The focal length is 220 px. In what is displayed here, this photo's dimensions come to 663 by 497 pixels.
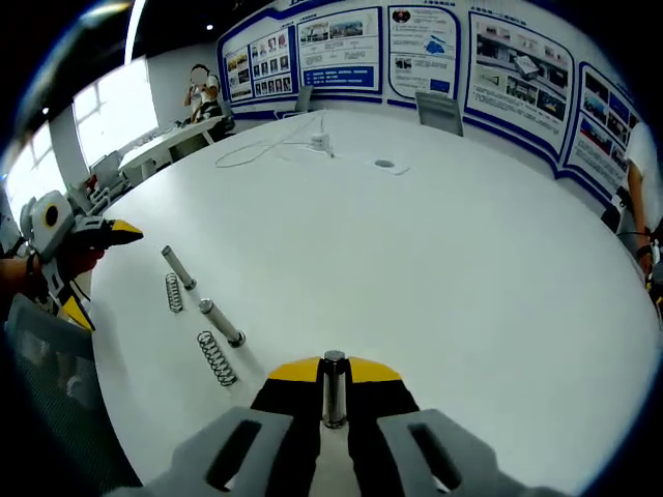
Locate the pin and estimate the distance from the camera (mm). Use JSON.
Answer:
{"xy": [334, 388], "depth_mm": 110}

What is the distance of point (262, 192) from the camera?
1.132ft

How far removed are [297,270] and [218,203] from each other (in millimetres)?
224

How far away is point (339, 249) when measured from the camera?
243 mm

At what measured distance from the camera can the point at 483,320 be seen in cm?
17.0

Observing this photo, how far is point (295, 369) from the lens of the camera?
8.8 centimetres

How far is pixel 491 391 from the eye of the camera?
0.121 m

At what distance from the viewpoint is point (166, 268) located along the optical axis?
22.8 centimetres

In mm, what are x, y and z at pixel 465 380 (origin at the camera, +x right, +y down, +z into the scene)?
(106, 101, 134)

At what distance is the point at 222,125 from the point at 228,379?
246.4 cm

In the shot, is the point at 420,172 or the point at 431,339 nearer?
the point at 431,339

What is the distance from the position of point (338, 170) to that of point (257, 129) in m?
0.594

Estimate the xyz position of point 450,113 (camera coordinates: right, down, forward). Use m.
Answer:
(0.747, -0.935, 1.053)

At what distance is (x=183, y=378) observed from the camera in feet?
0.447

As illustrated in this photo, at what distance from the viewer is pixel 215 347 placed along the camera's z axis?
0.526ft

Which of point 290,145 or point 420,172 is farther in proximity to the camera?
point 290,145

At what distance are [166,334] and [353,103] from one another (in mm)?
2589
